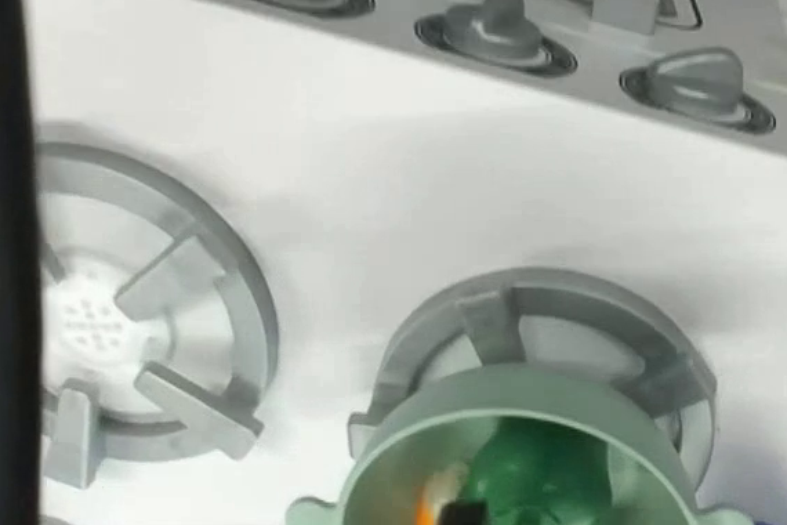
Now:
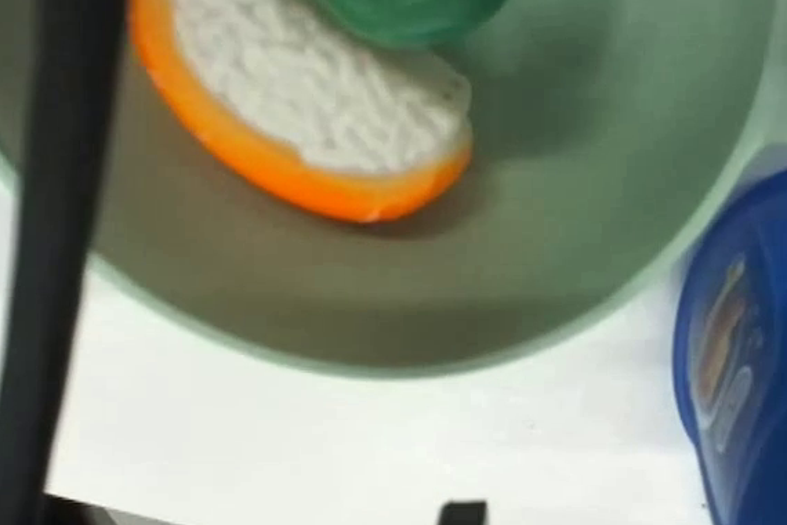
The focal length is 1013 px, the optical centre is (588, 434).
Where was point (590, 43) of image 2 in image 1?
[635, 494]
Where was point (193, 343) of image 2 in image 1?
out of view
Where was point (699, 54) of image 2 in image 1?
out of view
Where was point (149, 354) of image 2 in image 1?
out of view
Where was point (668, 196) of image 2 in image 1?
out of view
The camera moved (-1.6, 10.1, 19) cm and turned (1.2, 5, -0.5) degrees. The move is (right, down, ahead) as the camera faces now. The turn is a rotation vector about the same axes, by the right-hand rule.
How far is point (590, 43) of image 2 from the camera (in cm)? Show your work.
In image 1: (635, 494)
Lens distortion: small
Corrected for the turn = (635, 494) rotated by (-1.2, -5, 0.5) degrees = (546, 515)
Disparity in y = 515 - 43 = 472 px
Pixels from centre = 515 - 434 = 81 px
Depth = (focal length * move down - pixels from centre * move ahead) / disparity = (1013 * 10.1 - 81 * 19) / 472 = (10231.3 - 1539) / 472 = 8692.3 / 472 = 18.4 cm
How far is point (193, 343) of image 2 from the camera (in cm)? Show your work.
In image 1: out of view, so can't triangulate
Depth by eye ~ 26.0 cm
